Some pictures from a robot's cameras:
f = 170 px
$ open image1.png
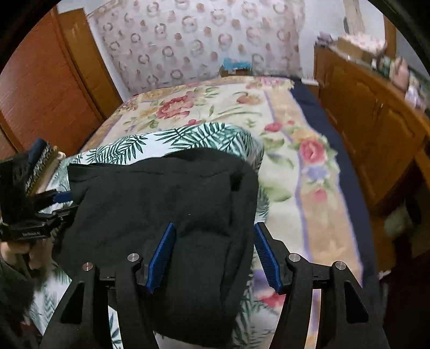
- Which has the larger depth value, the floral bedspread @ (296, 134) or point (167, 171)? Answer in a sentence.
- For the floral bedspread @ (296, 134) versus point (167, 171), the deeper object is the floral bedspread @ (296, 134).
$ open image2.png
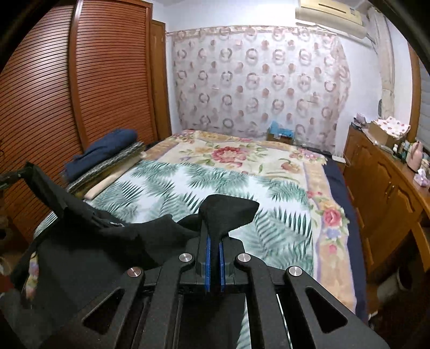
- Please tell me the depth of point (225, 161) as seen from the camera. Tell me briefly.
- Point (225, 161) sits 105.0 cm from the camera.
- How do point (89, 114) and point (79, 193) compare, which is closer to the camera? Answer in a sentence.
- Comparing how far point (89, 114) and point (79, 193) are from the camera, the nearer is point (79, 193).
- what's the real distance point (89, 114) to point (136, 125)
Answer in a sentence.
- The segment joining point (89, 114) and point (136, 125) has a length of 42.6 cm.
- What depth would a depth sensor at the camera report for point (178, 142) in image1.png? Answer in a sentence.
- The distance from the camera to point (178, 142) in image1.png comes out to 22.6 cm.
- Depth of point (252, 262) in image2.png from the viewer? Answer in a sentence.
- Measured from the camera, point (252, 262) in image2.png is 7.7 cm away.
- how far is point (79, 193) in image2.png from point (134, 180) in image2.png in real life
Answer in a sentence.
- Point (134, 180) in image2.png and point (79, 193) in image2.png are 16.9 cm apart.
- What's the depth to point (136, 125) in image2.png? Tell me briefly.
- Point (136, 125) in image2.png is at a depth of 109.7 cm.
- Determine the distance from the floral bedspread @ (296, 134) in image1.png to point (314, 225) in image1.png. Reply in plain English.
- Straight-line distance, the floral bedspread @ (296, 134) in image1.png to point (314, 225) in image1.png: 36.7 cm.
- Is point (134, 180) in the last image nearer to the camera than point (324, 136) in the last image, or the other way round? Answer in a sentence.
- Of the two, point (324, 136) in the last image and point (134, 180) in the last image, the one nearest the camera is point (134, 180) in the last image.
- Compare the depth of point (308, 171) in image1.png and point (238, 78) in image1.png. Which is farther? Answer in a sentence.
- Between point (308, 171) in image1.png and point (238, 78) in image1.png, the object deeper in the scene is point (238, 78) in image1.png.
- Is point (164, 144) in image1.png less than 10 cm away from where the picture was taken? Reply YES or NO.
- NO
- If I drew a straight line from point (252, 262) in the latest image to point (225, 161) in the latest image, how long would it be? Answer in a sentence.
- Point (225, 161) in the latest image lies at a distance from point (252, 262) in the latest image of about 99.4 cm.
